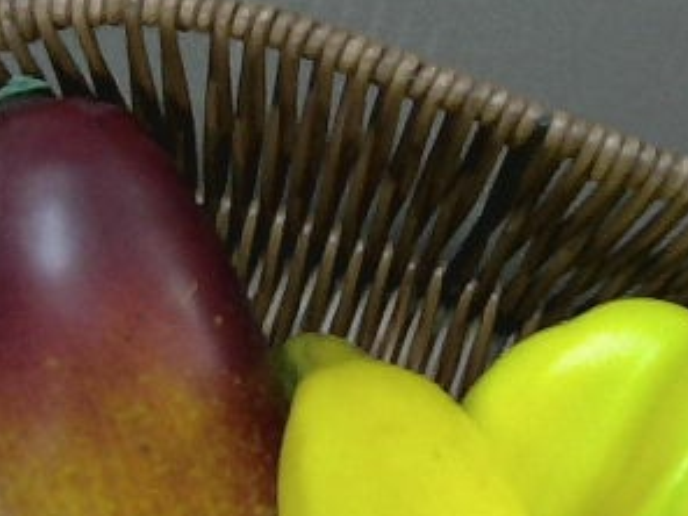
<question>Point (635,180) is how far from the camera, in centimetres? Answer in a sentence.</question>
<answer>The z-distance from the camera to point (635,180) is 18.1 cm.</answer>
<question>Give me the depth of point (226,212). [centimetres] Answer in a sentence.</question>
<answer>The z-distance from the camera to point (226,212) is 21.8 cm.</answer>
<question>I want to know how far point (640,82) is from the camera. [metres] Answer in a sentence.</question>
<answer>The camera is separated from point (640,82) by 0.223 m.</answer>
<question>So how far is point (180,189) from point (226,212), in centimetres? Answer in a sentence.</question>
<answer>The segment joining point (180,189) and point (226,212) has a length of 3.6 cm.</answer>
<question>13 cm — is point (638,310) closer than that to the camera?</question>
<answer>No.</answer>
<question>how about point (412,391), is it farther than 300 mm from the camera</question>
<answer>No.</answer>
